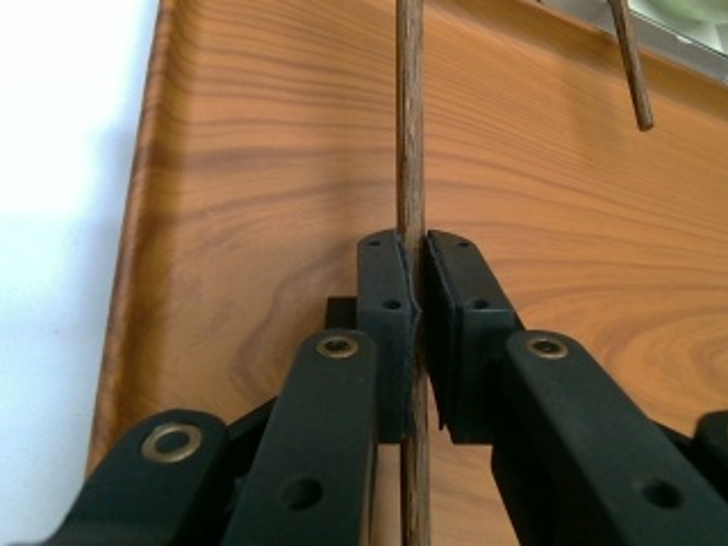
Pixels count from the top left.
(1) distance from camera to the thin brown chopstick at (410, 137)?
Options: 23.0 centimetres | 10.7 centimetres | 49.4 centimetres | 105.9 centimetres
Solution: 10.7 centimetres
(2) Work out how far the wooden tray at (240, 171) is from the camera's viewpoint.
Options: 11.6 centimetres | 6.8 centimetres
Solution: 11.6 centimetres
(3) From this vantage point, how far off is pixel (146, 403)?
Options: 20.6 centimetres | 9.4 centimetres
Solution: 9.4 centimetres
(4) Do you think pixel (294, 67) or pixel (467, 374) is closer to the camera?
Options: pixel (294, 67) | pixel (467, 374)
Solution: pixel (467, 374)
(5) Now determine: pixel (412, 492) or pixel (246, 112), which is farther from the camera?
Options: pixel (246, 112) | pixel (412, 492)
Solution: pixel (246, 112)
(6) Check: pixel (690, 399) nearer than 23 centimetres to camera?
Options: Yes | No
Solution: Yes
(7) How far away from the viewer does pixel (112, 428) sit?
Options: 17.1 centimetres | 35.0 centimetres | 71.6 centimetres | 8.4 centimetres
Solution: 8.4 centimetres
